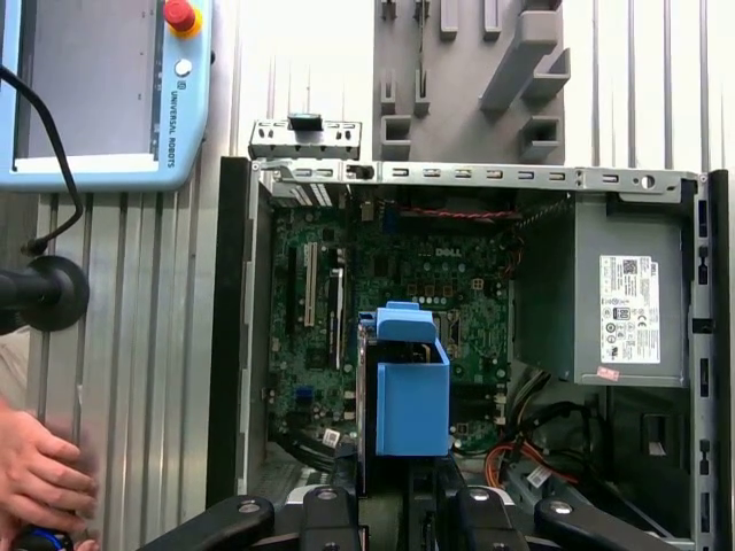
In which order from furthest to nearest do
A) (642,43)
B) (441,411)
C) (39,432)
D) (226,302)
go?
(642,43) > (39,432) > (226,302) > (441,411)

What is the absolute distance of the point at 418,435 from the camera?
0.12m

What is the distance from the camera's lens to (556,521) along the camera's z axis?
101 mm

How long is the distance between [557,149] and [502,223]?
0.572 ft

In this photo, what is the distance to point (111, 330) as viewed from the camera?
49.1 cm

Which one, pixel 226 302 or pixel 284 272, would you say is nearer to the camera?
pixel 226 302

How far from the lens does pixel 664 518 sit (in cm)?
35.1

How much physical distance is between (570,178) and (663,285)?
4.10 inches

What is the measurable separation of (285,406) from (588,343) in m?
0.29

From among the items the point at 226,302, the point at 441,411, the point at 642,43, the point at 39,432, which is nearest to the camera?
the point at 441,411

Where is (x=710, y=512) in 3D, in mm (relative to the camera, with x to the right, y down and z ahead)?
(234, 158, 307)

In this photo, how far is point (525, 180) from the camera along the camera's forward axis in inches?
12.47

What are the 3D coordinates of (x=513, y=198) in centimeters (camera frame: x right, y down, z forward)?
(10.8, -6.2, 33.6)

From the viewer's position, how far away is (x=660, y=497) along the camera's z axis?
357mm

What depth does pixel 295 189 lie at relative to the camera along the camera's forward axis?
0.40 m

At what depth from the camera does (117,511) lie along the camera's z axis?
48.2cm

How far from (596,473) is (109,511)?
508 mm

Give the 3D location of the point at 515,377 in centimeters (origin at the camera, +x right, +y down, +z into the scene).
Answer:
(15.3, 10.0, 47.1)

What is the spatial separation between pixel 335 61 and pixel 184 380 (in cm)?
38.8

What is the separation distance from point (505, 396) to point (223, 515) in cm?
40.8

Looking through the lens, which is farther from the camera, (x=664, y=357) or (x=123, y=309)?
(x=123, y=309)

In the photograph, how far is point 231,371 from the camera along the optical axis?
1.028 ft

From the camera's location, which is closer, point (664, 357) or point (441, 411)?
point (441, 411)
